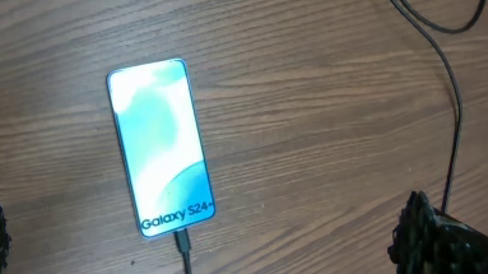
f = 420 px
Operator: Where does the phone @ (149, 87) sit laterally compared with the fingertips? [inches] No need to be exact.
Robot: left: 2
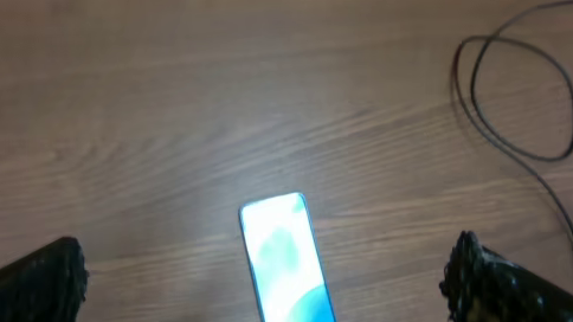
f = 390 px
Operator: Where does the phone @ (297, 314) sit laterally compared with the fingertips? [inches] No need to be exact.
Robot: right: 1
